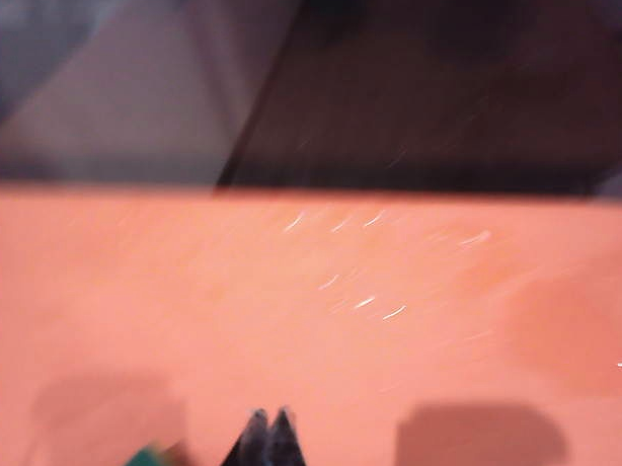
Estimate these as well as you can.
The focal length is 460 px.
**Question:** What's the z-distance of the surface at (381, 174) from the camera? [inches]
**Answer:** 17.1 in

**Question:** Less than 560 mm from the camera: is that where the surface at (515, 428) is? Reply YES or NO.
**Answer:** YES

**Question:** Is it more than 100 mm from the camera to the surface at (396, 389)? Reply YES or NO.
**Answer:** YES

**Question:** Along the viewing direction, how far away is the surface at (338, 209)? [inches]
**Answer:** 16.0 in

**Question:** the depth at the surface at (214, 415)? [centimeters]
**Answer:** 30.5 cm

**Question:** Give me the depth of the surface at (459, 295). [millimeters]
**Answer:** 334 mm

